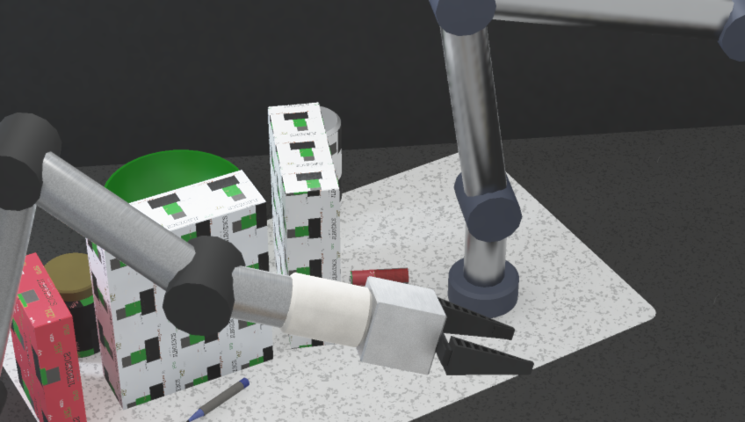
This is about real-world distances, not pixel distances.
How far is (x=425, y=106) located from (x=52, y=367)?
0.881 metres

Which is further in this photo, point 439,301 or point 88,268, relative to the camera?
point 88,268

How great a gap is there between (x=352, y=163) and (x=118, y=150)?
16.88 inches

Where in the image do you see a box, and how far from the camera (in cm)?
(304,198), 177.3 cm

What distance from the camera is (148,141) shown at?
2.435 meters

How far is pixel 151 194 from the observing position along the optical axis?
6.824 ft

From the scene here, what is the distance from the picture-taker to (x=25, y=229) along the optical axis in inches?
59.36

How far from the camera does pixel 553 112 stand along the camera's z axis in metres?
2.480

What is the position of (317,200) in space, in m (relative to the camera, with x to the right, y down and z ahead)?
(-0.055, -0.011, 1.777)

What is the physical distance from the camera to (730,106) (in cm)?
250.8

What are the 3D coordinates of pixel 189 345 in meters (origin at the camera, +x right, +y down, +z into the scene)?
(-0.189, 0.139, 1.813)

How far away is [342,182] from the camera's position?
2.133 meters

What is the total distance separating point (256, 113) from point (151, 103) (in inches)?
5.72

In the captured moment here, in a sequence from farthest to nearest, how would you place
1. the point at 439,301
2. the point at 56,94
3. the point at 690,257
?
the point at 56,94
the point at 690,257
the point at 439,301

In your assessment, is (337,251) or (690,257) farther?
(690,257)

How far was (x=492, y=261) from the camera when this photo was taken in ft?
6.241

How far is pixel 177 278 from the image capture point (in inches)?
56.49

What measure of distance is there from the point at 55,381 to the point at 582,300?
1.956ft
